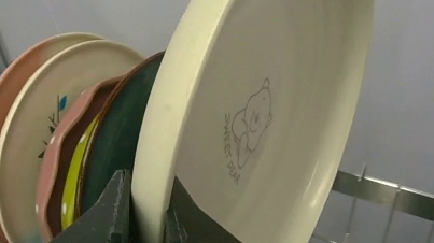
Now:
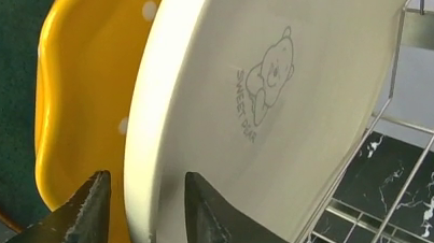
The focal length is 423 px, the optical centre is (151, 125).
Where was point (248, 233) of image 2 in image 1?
on the gripper
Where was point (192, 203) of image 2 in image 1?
on the gripper
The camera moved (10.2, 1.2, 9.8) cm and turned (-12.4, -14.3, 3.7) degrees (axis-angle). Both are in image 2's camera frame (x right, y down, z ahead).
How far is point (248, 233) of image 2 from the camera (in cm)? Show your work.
Match in image 1: it moves with the camera, so can't triangulate
Depth ≈ 8.8 cm
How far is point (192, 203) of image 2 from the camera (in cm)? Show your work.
Match in image 1: it moves with the camera, so can't triangulate
Depth ≈ 12.9 cm
